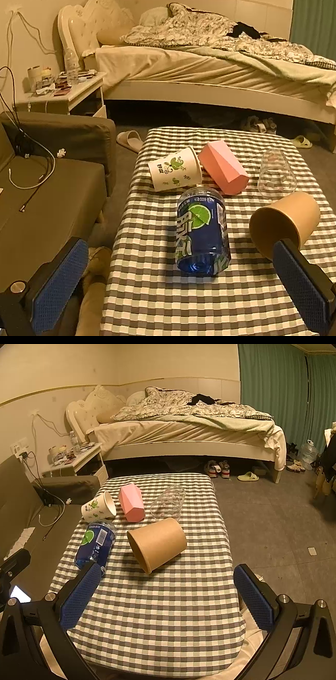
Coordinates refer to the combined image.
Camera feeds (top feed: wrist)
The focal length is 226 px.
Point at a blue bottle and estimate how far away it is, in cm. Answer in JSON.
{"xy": [202, 232], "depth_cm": 26.4}
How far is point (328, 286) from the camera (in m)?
0.07
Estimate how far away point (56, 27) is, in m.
1.10
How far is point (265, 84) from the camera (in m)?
1.32
